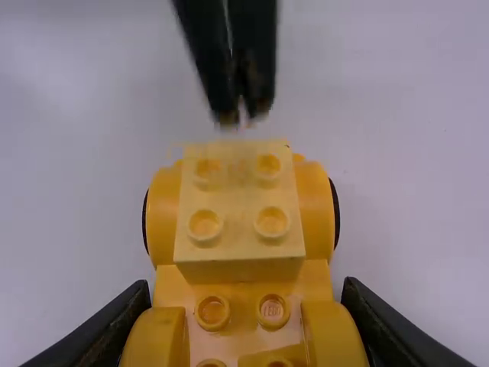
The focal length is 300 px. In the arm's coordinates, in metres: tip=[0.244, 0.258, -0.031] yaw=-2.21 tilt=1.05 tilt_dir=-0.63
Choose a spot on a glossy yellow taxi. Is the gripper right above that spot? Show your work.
Glossy yellow taxi: pixel (238, 306)
Where the gripper would land: (247, 297)
Gap right in the picture ~ -0.002 m
Gap up in the picture ~ -0.005 m
Picture right, in the arm's axes = (cos(yaw), sin(yaw)) = (cos(-2.21), sin(-2.21)) = (-0.597, -0.803)
Picture up, in the arm's axes = (-sin(yaw), cos(yaw)) = (0.803, -0.597)
Move = gap right * picture right + gap up * picture up = -0.002 * (-0.597, -0.803) + (-0.005) * (0.803, -0.597) = (-0.003, 0.005) m
Goal = tip + move = (0.244, 0.258) + (-0.003, 0.005) = (0.241, 0.263) m
Length of the move = sqrt((-0.003)**2 + 0.005**2) = 0.006 m
Lined up (within 0.02 m)? 0.006 < 0.02, so yes
